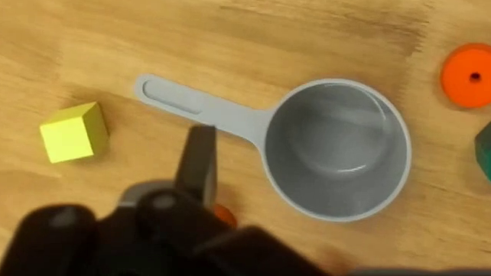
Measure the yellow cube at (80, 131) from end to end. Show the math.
Actual size ≈ 4.2 cm
Edges: (43, 140), (105, 126)
Size in the image = √((105 − 43)² + (140 − 126)²) = 64 px
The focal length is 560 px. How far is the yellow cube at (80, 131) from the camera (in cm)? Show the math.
Distance from the camera = focal length × actual size / size in the image = 560 × 4.2 / 64 = 36.8 cm
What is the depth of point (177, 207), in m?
0.113
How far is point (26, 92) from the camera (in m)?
0.420
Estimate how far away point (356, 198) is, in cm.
34.6
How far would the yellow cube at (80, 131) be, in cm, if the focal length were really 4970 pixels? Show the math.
Distance from the camera = focal length × actual size / size in the image = 4970 × 4.2 / 64 = 326.2 cm
